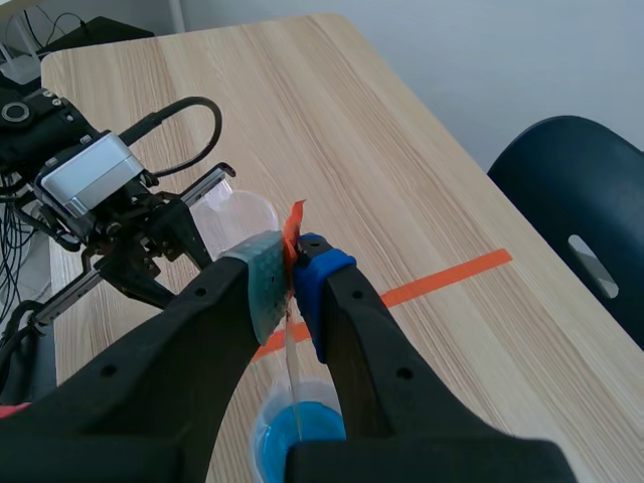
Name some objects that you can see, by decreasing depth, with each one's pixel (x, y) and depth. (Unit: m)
- dark blue chair: [567, 175], 0.591 m
- orange tape strip: [453, 275], 0.496 m
- clear plastic cup: [224, 217], 0.449 m

